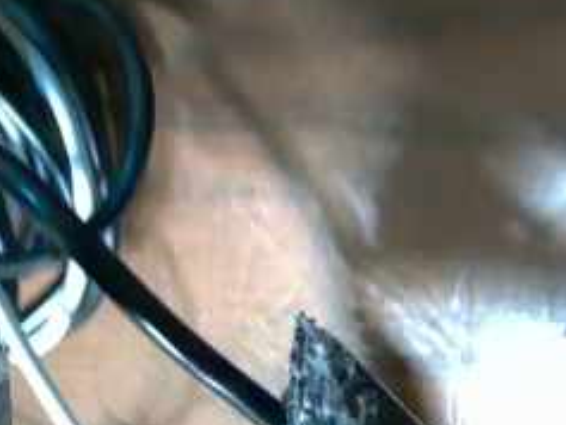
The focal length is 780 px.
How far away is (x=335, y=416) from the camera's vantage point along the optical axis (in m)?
0.082

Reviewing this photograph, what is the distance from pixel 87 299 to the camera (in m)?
0.128

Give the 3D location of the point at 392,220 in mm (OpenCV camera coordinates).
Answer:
(13, 1, 103)

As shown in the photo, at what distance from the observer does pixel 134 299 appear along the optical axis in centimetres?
10.2

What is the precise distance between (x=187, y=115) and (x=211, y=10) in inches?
0.68

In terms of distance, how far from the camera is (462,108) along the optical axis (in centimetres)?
9.1

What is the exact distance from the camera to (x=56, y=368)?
163mm

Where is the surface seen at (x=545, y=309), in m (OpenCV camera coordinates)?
(0.030, 0.011, 0.100)

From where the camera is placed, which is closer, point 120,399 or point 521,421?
point 521,421

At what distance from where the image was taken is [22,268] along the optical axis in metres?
0.113

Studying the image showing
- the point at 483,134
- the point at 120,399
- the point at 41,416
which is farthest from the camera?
the point at 41,416

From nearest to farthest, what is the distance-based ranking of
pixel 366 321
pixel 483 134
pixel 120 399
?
1. pixel 483 134
2. pixel 366 321
3. pixel 120 399

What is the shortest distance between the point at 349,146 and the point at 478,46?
0.068 feet

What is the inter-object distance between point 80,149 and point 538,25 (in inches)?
2.40

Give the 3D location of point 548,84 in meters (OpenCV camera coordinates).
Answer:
(0.027, -0.013, 0.085)

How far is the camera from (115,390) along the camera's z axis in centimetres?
15.6

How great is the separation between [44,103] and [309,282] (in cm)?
4.6

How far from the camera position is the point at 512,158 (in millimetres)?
92

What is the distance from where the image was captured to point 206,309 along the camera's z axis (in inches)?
5.10

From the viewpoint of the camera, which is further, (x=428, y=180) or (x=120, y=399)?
(x=120, y=399)

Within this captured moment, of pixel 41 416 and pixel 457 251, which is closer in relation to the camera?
pixel 457 251
